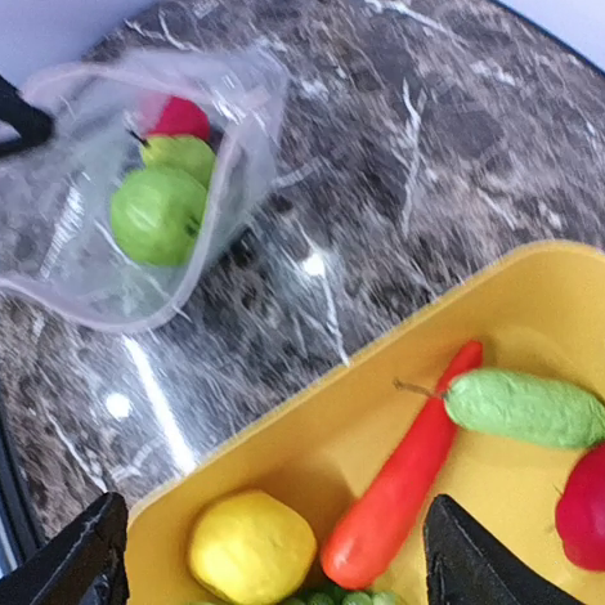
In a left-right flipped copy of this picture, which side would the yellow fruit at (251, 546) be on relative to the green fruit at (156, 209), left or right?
left

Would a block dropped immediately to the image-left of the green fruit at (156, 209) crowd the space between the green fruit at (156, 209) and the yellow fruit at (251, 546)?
no

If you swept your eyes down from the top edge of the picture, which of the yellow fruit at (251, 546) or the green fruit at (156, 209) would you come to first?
the green fruit

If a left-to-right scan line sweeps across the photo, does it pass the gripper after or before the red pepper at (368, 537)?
before

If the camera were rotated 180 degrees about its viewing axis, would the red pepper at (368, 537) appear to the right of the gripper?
no

